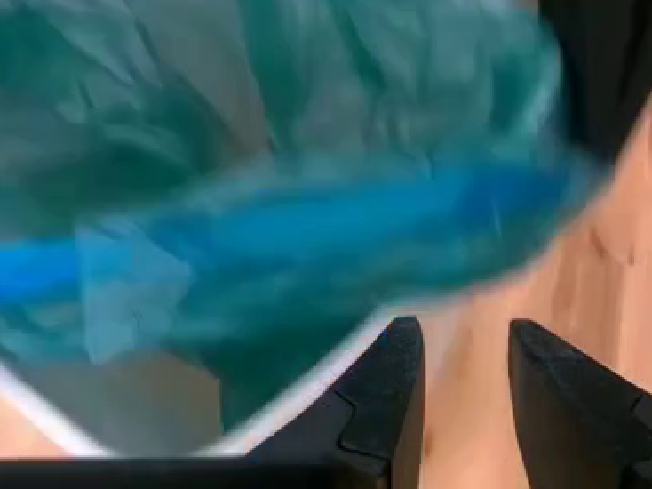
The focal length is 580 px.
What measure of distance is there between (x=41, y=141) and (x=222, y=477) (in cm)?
21.8

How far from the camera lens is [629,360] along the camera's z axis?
39.3 cm

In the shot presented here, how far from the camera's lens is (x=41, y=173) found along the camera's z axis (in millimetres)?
226

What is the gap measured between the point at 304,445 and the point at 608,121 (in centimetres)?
14.3

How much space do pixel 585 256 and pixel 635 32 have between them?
0.311 meters

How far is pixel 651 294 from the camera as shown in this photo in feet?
1.347

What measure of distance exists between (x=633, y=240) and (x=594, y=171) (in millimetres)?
315

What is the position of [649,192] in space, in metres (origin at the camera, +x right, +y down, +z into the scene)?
(0.271, -0.044, 0.448)

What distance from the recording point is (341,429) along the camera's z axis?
64 millimetres

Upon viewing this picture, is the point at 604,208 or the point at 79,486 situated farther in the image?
the point at 604,208

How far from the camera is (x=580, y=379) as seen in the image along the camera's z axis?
0.074 meters

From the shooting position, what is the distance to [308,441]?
63mm

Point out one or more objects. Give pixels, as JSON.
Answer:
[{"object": "teal-green liner", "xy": [185, 155]}]

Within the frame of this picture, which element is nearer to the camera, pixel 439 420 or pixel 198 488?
pixel 198 488

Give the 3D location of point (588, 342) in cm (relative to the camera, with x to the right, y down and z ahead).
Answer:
(19.6, 7.3, 40.4)

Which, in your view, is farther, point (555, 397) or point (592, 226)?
point (592, 226)

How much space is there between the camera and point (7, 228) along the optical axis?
0.716 feet

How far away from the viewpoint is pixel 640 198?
44.6 centimetres
